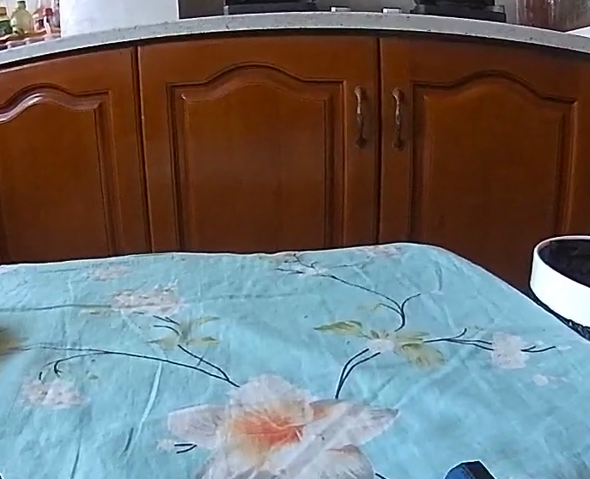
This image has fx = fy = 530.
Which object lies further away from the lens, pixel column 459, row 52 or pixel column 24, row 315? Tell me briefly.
That's pixel column 459, row 52.
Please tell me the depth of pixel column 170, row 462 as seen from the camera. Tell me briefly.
8.6 inches from the camera.
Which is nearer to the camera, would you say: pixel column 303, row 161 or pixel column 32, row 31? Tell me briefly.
Pixel column 303, row 161 is the nearer one.
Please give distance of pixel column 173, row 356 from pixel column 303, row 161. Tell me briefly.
Best guess: 28.4 inches.
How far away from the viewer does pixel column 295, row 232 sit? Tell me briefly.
Close to 40.9 inches.
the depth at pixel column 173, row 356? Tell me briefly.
I'd say 12.6 inches.
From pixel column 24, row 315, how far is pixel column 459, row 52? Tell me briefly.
The distance is about 33.7 inches.
